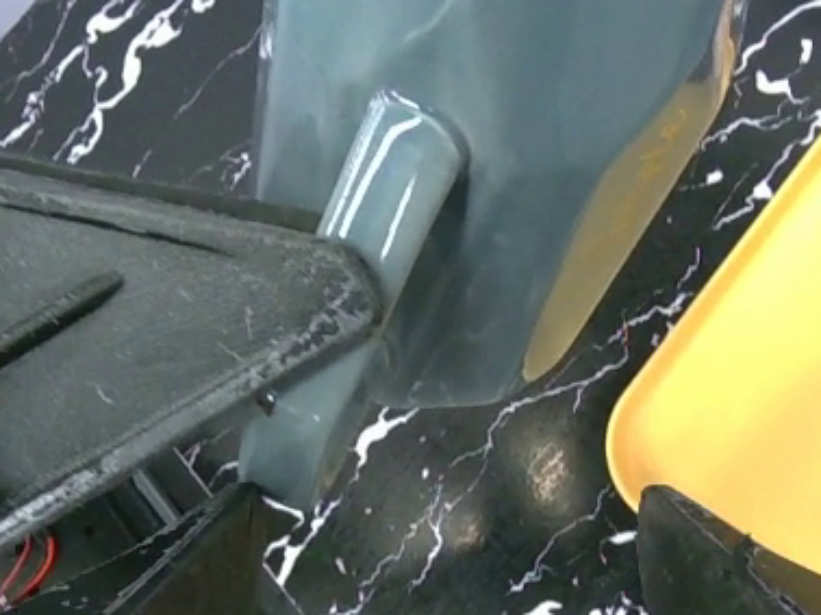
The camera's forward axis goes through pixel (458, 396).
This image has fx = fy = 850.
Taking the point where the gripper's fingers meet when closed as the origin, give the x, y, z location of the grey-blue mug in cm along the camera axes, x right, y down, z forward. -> [0.7, -6.4, -4.2]
